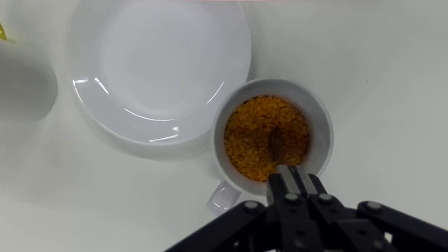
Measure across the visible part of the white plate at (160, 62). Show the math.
Physical span ≈ 18.4 cm
Edge pixels: (71, 73), (248, 73)
Apparent span = 248 - 71 = 177 px
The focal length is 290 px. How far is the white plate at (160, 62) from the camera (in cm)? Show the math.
Depth = focal length * physical span / apparent span = 290 * 18.4 / 177 = 30.1 cm
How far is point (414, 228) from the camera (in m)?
0.105
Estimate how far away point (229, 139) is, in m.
0.209
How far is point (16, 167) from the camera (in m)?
0.313
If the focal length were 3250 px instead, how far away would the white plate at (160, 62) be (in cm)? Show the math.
Depth = focal length * physical span / apparent span = 3250 * 18.4 / 177 = 337.9 cm
